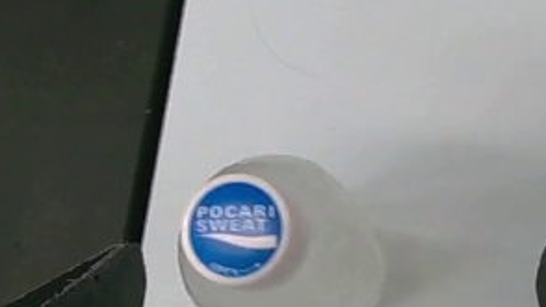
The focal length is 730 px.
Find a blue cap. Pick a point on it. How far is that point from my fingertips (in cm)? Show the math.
Where the fingertips would meet: pixel (338, 262), depth ≈ 14.9 cm
Blue cap: pixel (234, 222), depth ≈ 18.5 cm
Forward = object depth − fingertip depth = 18.5 − 14.9 = 3.6 cm
Right of the fingertips ≈ -2.7 cm
Down from the fingertips ≈ -0.6 cm
Distance = √(forward² + right² + down²) = √(3.6² + (-2.7)² + (-0.6)²) = 4.5 cm
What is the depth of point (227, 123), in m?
0.408
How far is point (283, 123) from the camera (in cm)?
40.6
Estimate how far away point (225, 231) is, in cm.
18.4
